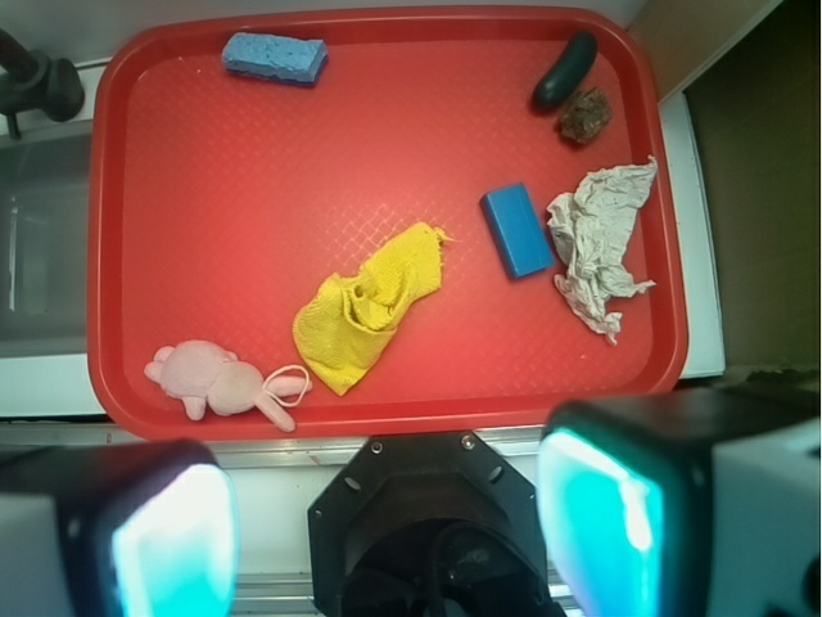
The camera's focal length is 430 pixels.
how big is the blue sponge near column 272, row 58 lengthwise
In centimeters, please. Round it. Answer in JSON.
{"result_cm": 8}
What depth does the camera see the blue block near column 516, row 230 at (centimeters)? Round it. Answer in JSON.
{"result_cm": 30}
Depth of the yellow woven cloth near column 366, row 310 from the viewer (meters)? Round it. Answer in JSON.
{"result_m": 0.28}
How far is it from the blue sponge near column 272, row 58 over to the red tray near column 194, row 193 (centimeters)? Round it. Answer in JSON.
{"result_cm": 11}
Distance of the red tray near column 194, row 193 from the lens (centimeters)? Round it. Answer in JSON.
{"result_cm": 31}
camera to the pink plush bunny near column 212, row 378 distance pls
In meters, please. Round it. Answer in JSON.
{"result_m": 0.27}
